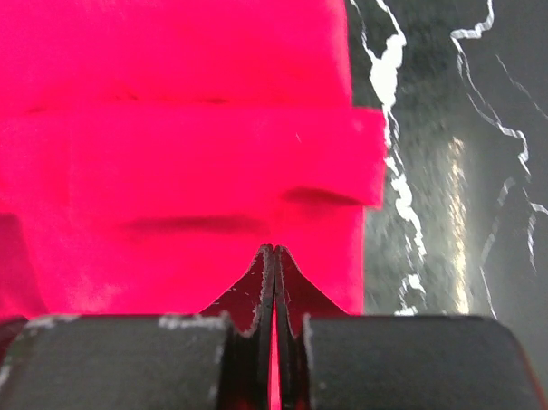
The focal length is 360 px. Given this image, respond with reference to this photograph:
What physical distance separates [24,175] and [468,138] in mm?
189

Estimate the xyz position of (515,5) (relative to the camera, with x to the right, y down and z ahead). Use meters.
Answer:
(0.100, -0.082, 0.145)

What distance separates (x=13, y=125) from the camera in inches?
5.58

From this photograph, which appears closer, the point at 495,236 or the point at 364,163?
the point at 364,163

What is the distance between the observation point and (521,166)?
158mm

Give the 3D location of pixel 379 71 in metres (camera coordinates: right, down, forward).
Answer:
(0.046, -0.057, 0.152)

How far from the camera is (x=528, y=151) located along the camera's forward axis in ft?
0.512

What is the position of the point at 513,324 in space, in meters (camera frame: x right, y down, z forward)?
(0.119, 0.060, 0.173)

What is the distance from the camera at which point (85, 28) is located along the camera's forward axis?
5.42 inches

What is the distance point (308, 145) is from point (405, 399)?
0.383ft

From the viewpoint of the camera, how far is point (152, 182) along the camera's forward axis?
0.454 feet

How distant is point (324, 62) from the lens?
140mm

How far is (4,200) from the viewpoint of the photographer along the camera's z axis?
0.486ft

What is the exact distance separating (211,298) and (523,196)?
5.91 inches

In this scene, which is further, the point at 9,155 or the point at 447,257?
the point at 447,257

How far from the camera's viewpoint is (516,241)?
165 mm

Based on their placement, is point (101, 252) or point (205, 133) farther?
point (101, 252)

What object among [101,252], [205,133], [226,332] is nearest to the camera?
[226,332]

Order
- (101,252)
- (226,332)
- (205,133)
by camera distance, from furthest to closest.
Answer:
1. (101,252)
2. (205,133)
3. (226,332)

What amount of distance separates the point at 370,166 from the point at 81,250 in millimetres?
130

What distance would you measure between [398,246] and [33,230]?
0.168 meters

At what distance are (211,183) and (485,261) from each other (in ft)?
0.438

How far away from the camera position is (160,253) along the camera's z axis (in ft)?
0.506
